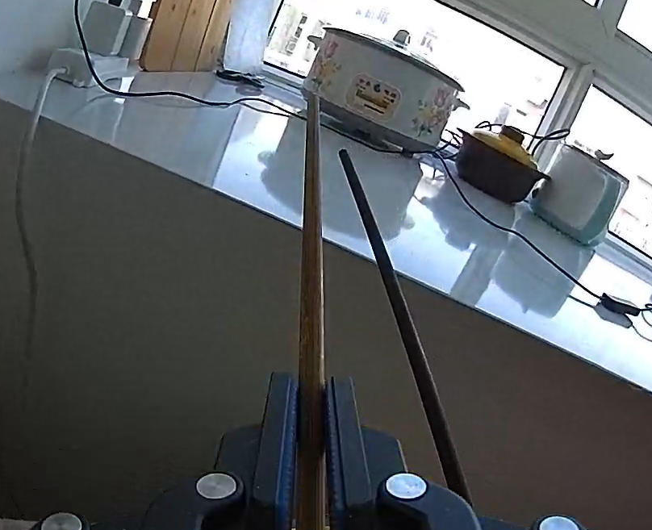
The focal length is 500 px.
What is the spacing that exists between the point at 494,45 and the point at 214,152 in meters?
0.80

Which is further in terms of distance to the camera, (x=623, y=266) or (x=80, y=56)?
(x=623, y=266)

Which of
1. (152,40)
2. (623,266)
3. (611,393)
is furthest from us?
(623,266)

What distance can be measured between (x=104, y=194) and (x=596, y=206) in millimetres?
763

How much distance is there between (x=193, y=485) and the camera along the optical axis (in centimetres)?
7.5

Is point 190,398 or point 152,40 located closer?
point 190,398

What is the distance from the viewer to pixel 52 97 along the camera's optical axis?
356 mm

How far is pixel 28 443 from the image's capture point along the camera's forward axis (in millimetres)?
426

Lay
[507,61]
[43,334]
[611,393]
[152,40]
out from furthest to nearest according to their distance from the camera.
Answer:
1. [507,61]
2. [152,40]
3. [43,334]
4. [611,393]

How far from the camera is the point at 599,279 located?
61.3cm

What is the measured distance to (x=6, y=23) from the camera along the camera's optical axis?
0.34 metres

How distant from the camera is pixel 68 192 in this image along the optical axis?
324mm

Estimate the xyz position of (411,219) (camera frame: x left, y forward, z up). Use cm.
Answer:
(-7.9, 45.0, 4.1)

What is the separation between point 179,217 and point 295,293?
0.09 m

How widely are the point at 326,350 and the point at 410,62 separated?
1.722 feet

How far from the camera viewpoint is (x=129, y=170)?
12.39 inches

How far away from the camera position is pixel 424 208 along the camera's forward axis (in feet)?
1.70

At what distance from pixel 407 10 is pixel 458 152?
13.38 inches

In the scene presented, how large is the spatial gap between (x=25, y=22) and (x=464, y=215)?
1.707 feet

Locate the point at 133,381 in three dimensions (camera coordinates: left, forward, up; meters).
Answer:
(0.154, 0.372, -0.094)

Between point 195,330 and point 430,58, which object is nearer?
point 195,330

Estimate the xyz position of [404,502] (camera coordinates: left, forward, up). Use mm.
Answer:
(-13, 73, -39)

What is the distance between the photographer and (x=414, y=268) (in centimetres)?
33.8
